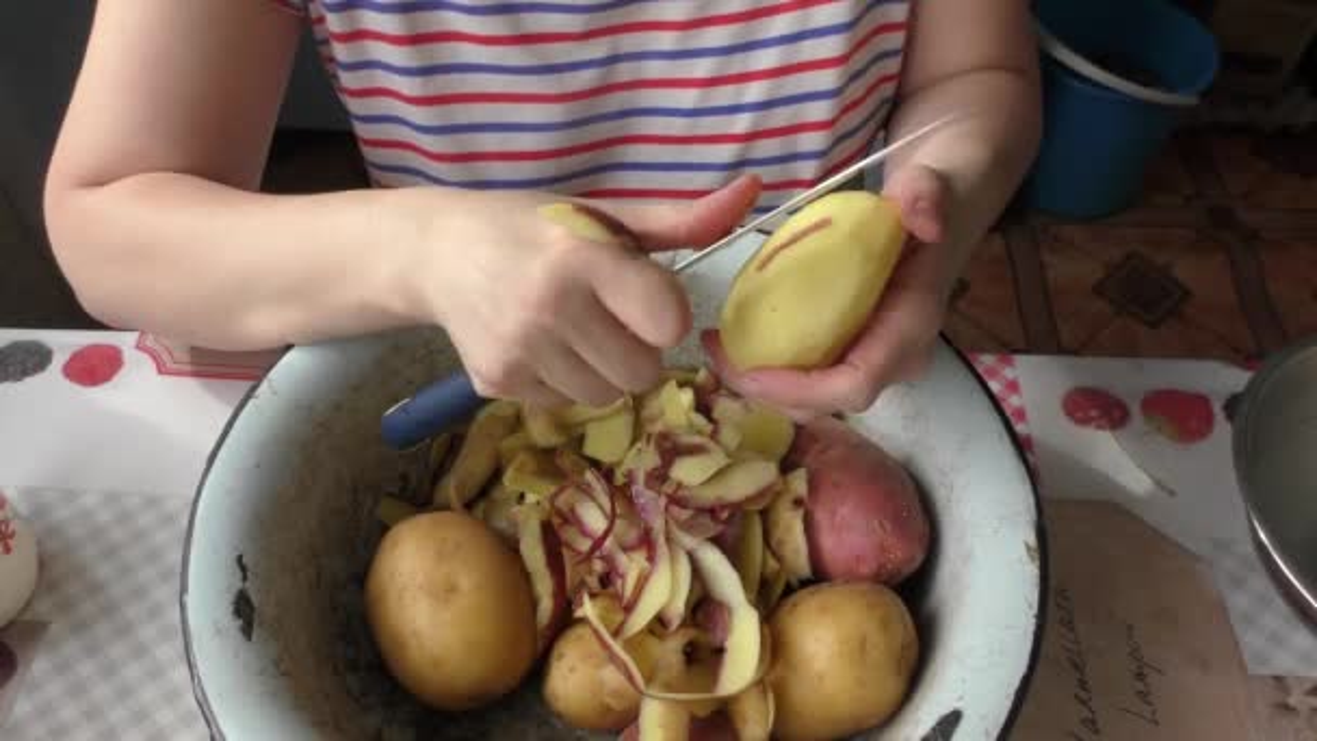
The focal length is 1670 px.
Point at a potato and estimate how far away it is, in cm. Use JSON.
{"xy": [451, 609], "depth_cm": 59.6}
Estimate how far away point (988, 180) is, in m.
0.670
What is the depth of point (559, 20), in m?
0.704
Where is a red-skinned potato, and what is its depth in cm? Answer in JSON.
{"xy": [858, 505], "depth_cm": 62.1}
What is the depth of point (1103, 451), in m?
0.745
